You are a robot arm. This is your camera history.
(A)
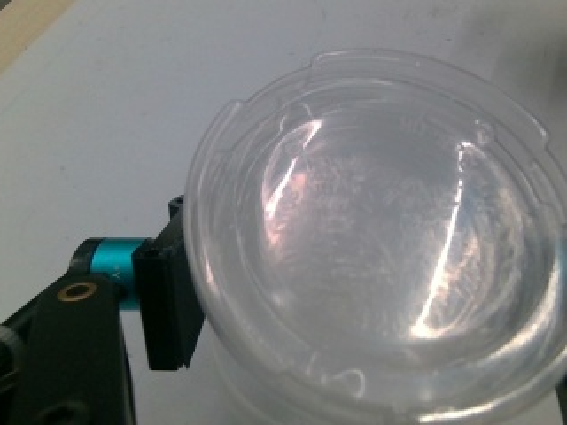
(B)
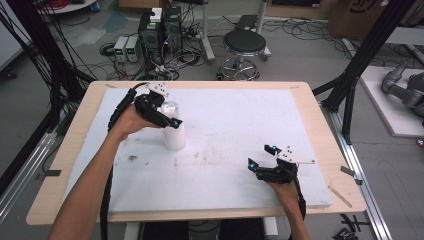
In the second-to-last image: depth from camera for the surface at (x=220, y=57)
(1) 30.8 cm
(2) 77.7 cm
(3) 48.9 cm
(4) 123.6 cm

1

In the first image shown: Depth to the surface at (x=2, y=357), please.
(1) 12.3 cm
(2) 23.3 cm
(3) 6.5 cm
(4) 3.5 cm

3

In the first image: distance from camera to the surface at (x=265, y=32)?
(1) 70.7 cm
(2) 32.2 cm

2

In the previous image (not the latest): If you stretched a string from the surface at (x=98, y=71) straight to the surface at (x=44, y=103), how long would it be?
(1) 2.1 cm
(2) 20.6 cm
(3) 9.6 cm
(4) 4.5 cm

4

